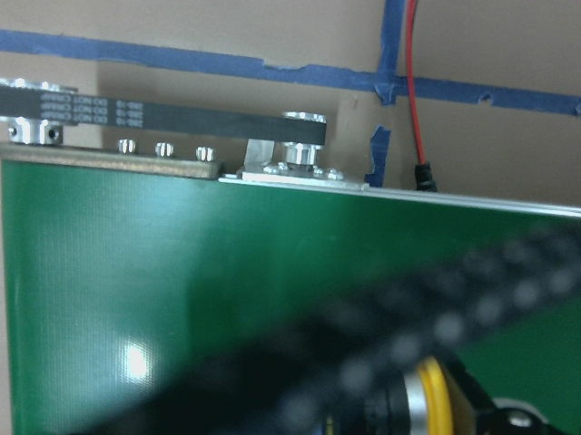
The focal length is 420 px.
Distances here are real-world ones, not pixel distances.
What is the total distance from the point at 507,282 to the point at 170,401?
0.358ft

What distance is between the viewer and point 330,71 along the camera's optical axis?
0.212 m

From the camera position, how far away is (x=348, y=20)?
207mm

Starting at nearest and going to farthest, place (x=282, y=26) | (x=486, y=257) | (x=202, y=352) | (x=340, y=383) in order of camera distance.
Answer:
1. (x=340, y=383)
2. (x=486, y=257)
3. (x=202, y=352)
4. (x=282, y=26)

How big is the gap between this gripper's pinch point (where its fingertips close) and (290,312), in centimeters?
2.6

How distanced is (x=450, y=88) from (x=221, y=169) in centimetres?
13.1

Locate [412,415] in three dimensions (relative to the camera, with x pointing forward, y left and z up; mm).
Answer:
(148, -42, -69)

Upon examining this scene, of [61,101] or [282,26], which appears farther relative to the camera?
[282,26]

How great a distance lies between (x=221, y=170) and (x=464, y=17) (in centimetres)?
14.7

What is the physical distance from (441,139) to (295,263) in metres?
0.115

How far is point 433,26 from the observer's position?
20.9 centimetres

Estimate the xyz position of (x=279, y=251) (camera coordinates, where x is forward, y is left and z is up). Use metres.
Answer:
(0.157, 0.005, -0.012)

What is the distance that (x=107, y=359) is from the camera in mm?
163

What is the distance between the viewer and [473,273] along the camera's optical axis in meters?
0.134

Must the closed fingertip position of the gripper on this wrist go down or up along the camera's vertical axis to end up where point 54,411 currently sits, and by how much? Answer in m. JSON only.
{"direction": "down", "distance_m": 0.020}

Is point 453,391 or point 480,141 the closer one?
point 453,391

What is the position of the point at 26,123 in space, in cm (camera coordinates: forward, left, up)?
(14.6, 9.3, 3.3)

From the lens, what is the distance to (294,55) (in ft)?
0.688

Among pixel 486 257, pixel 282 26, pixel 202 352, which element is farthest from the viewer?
pixel 282 26

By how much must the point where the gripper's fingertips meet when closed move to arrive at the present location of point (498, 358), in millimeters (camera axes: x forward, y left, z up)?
(11, -71, 1)

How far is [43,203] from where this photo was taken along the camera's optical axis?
14.9cm

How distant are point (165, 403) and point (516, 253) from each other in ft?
0.396

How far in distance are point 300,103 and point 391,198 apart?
0.085 meters

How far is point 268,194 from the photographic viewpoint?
0.152 meters

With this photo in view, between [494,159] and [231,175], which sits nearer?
[231,175]

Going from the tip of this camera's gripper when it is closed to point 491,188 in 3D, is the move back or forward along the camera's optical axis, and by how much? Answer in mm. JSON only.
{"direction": "forward", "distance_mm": 67}

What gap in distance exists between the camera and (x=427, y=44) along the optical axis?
0.211 m
